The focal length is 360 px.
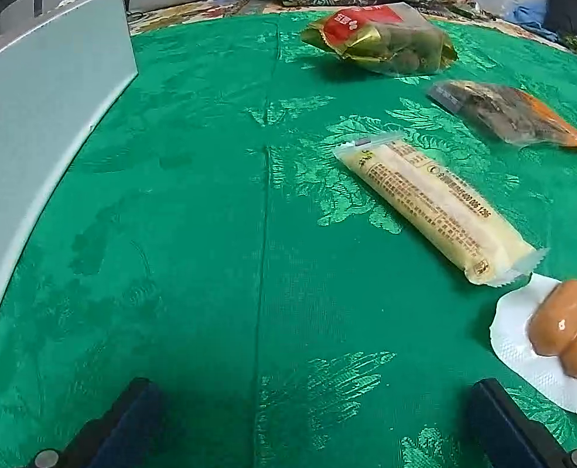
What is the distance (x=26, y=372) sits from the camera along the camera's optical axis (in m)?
0.112

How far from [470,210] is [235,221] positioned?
101mm

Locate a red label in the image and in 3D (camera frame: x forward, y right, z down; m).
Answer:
(349, 24), at (0.242, 0.043, -0.163)

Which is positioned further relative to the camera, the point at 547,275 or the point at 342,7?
the point at 342,7

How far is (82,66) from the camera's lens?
216mm

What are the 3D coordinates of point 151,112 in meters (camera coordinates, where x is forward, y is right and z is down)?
(0.246, -0.102, -0.093)

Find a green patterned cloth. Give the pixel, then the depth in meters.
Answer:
(203, 238), 0.154 meters

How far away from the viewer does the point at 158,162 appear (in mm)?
198

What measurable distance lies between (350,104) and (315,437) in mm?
206

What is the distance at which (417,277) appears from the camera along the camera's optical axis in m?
0.134

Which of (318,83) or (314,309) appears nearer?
(314,309)

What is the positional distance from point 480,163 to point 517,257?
8.3 centimetres

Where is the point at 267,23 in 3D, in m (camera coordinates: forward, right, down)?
(0.409, -0.031, -0.273)

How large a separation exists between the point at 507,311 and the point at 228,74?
0.885 ft

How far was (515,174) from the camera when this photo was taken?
0.587 ft

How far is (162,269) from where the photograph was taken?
14.3cm

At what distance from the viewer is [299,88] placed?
254 millimetres

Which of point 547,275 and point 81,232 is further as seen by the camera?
point 81,232

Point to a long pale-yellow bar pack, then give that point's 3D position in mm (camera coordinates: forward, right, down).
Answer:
(437, 205), at (139, 60, -13)

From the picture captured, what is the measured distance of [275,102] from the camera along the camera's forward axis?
0.238 m
